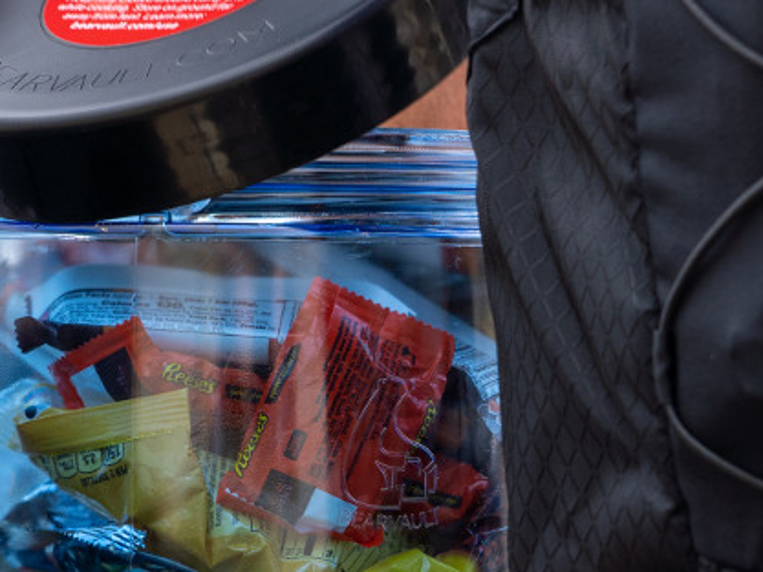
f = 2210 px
Distance (the black canister lid at 204,24, the clear plastic bear canister at 240,463): 152 mm.
